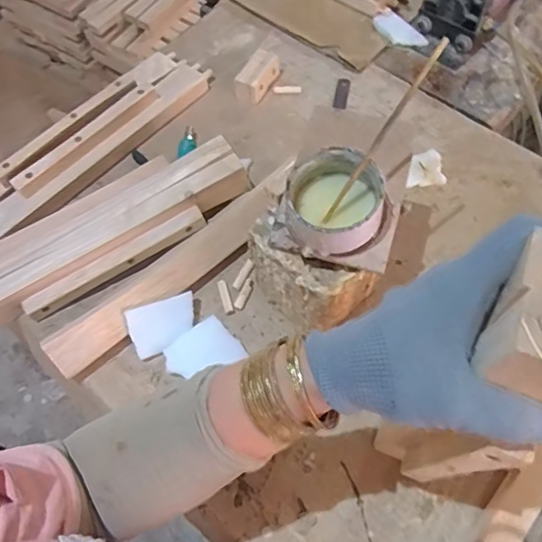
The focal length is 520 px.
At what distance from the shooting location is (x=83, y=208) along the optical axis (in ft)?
2.08

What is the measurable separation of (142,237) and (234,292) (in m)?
0.13

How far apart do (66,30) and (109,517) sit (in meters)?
1.86

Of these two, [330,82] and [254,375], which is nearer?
[254,375]

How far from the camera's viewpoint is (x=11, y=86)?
1765mm

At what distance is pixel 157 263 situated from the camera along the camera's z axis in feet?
2.11

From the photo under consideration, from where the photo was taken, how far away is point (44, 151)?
0.67 m

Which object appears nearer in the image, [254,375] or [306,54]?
[254,375]

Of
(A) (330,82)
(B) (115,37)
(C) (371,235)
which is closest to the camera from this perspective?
(C) (371,235)

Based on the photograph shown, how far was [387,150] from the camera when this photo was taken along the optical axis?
496 mm

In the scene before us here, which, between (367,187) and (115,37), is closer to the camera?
(367,187)

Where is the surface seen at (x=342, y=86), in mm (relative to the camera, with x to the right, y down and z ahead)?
(108, -280, 789)

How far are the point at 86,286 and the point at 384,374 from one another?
46.3 centimetres

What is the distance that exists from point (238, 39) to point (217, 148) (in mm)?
308

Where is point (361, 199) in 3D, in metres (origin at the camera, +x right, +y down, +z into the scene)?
(0.084, -0.067, 0.487)

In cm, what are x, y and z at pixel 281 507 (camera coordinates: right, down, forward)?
(1.0, 23.3, 51.3)

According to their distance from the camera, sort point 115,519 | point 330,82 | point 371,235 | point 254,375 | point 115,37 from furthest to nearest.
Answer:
point 115,37
point 330,82
point 371,235
point 115,519
point 254,375

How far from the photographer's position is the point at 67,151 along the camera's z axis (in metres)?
0.68

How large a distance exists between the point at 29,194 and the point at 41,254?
104mm

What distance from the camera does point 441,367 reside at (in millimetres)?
229

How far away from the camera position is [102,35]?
5.566 ft

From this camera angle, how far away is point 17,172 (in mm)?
662

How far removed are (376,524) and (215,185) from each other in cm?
41.0
